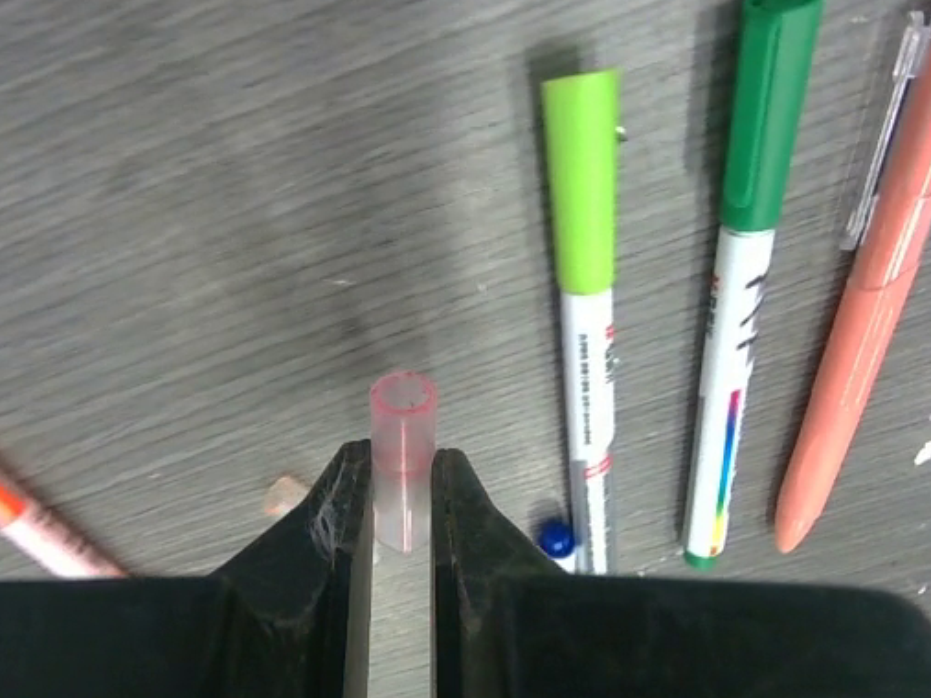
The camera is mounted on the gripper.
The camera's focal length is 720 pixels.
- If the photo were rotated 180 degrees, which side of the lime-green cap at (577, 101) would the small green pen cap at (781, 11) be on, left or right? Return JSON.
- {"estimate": "left"}
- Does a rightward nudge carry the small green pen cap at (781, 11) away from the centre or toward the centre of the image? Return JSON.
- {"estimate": "away from the centre"}
